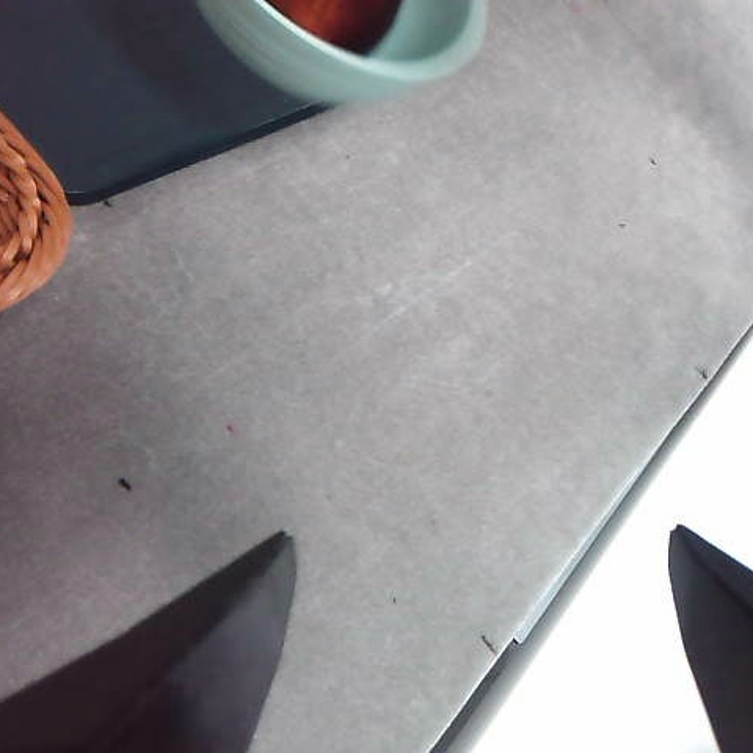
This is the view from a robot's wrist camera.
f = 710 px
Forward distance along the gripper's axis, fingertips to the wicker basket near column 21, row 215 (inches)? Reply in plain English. The along-axis distance from the fingertips to the wicker basket near column 21, row 215 works out to 4.8 inches.
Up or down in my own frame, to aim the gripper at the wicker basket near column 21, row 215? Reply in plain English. In the gripper's frame, pointing straight at the wicker basket near column 21, row 215 requires the gripper to move up.
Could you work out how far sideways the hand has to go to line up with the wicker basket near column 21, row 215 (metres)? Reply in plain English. Seen from the wrist camera, the wicker basket near column 21, row 215 is offset from the fingertips by 0.146 metres left.
